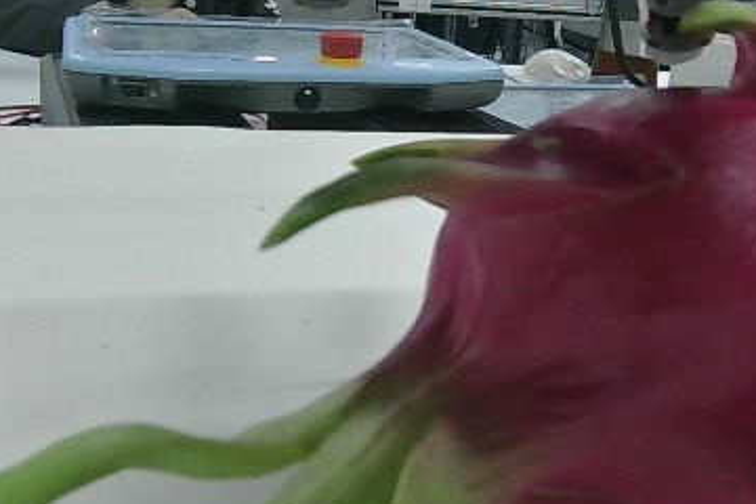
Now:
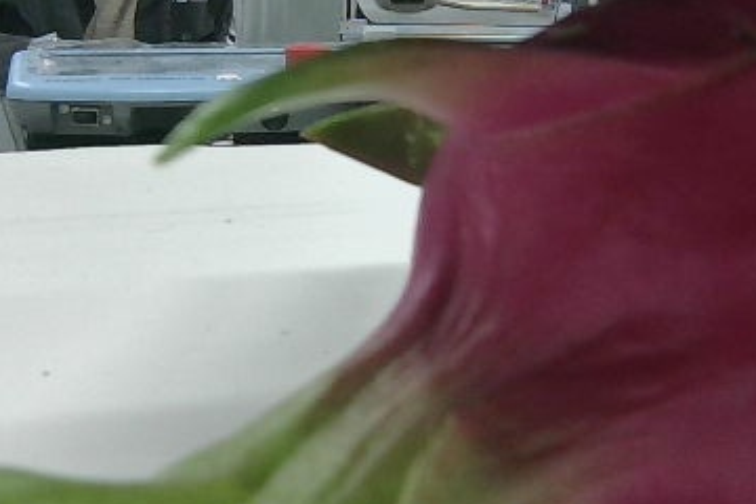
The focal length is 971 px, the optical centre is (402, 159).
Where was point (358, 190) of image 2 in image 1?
hidden
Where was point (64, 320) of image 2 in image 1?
[120, 299]
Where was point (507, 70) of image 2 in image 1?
[483, 183]
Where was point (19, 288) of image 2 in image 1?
[82, 267]
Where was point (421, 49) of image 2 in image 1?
[421, 160]
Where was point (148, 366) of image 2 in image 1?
[191, 346]
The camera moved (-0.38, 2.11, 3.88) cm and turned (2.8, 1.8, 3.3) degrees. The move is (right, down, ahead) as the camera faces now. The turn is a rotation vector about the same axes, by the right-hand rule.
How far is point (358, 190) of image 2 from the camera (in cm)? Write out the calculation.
In image 1: hidden, so can't triangulate
Depth by eye ≈ 41.7 cm
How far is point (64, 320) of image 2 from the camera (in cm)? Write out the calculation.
In image 1: (120, 299)
Lens distortion: small
Without the rotation = (120, 299) rotated by (-2.8, -1.8, -3.3) degrees = (94, 367)
Disparity in y = 367 - 320 = 47 px
Pixels from centre = 367 - 159 = 208 px
Depth = (focal length × move down - pixels from centre × move ahead) / disparity = (971 × 2.11 - 208 × 3.88) / 47 = (2048.81 - 807.04) / 47 = 1241.77 / 47 = 26.4 cm
